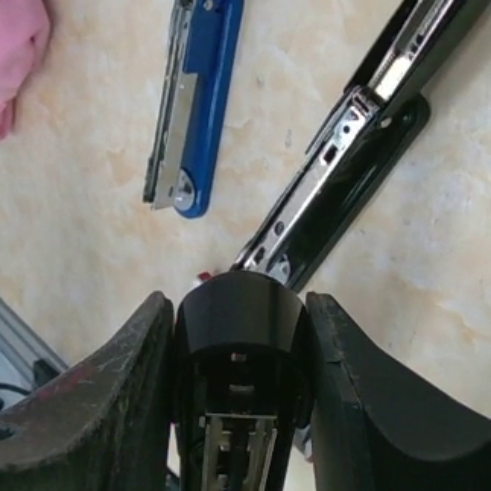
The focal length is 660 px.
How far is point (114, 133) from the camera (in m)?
0.51
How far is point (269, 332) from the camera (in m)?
0.13
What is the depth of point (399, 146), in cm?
30.6
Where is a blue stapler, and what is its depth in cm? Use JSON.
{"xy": [201, 31], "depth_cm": 37.0}
